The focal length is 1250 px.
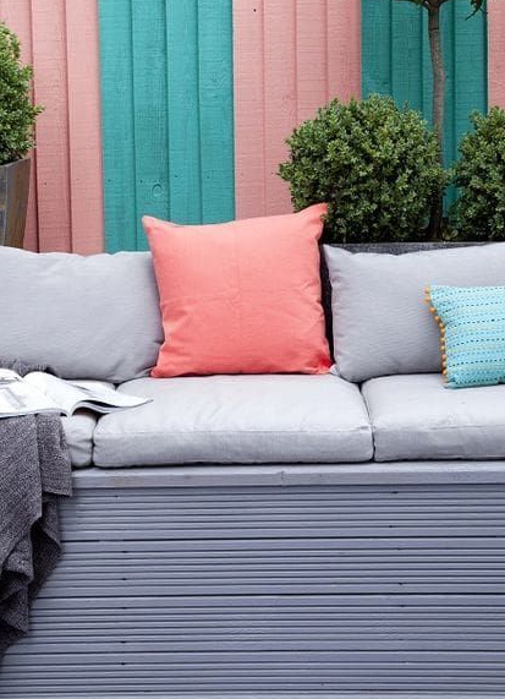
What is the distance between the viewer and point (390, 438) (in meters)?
3.04

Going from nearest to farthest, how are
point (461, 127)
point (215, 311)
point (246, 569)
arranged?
point (246, 569) → point (215, 311) → point (461, 127)

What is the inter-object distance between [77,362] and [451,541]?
126 cm

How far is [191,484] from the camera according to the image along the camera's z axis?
3018mm

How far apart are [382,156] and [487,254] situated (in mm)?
491

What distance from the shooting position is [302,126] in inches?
161

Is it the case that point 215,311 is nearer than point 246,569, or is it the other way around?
point 246,569

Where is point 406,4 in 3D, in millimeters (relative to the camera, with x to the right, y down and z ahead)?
(570, -1276, 4613)

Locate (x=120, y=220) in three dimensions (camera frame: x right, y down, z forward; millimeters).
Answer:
(-494, -480, 4686)

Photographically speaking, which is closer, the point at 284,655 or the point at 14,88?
the point at 284,655

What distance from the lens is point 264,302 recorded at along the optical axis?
3.64 metres

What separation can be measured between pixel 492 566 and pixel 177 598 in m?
0.76

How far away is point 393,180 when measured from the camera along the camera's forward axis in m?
4.06

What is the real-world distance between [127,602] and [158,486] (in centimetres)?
29

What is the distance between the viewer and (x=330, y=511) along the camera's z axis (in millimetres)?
3009

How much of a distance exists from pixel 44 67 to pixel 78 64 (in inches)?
5.0

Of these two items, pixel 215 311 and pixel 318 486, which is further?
pixel 215 311

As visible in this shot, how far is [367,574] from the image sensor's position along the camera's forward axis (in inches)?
118

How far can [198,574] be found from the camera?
3013mm

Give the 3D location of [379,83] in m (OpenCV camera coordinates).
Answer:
(0.47, -0.99, 4.64)

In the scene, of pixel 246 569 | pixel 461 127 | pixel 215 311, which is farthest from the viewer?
pixel 461 127

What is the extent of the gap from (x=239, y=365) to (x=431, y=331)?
1.85ft

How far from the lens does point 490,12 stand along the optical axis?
461 centimetres
